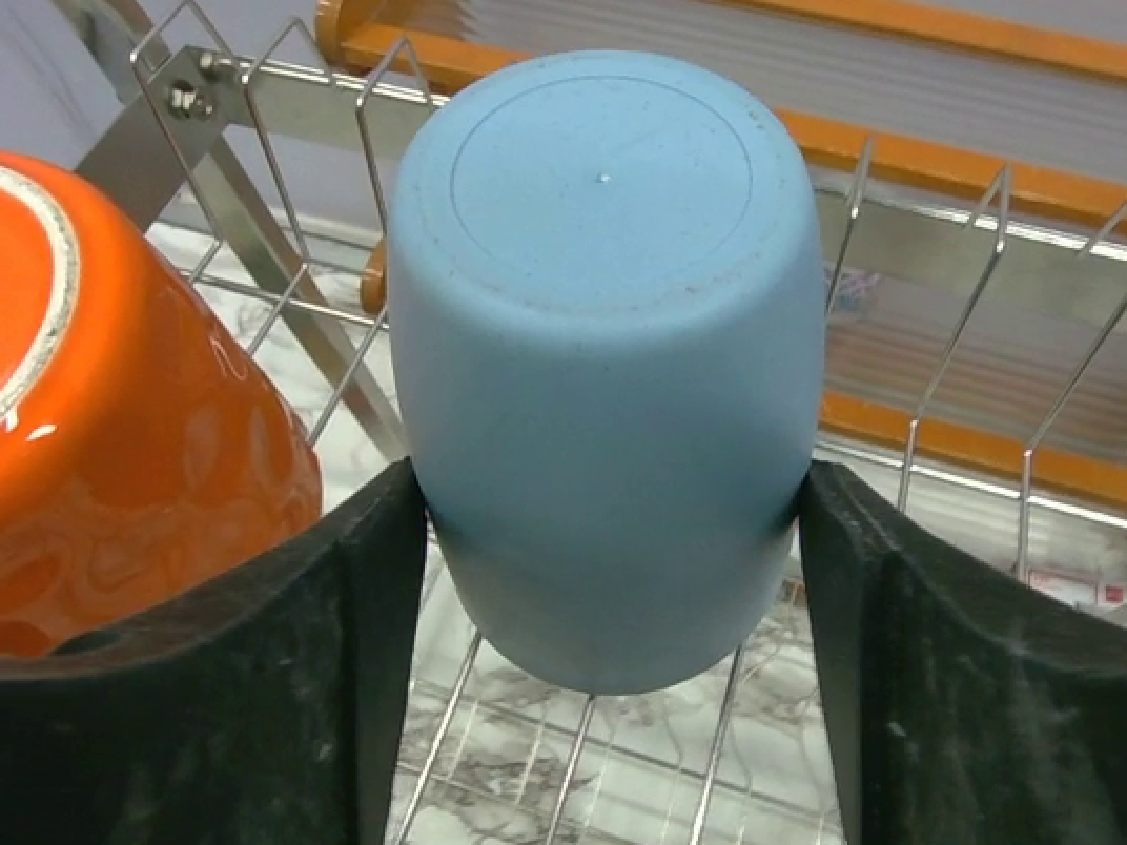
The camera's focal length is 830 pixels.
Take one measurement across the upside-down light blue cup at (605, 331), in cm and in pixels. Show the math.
Actual span ≈ 10.5 cm
Opposite edges: (605, 51), (605, 692)
Span in pixels = 692 - 51 = 641 px
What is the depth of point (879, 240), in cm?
22.3
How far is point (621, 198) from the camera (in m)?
0.10
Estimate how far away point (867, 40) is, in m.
0.38
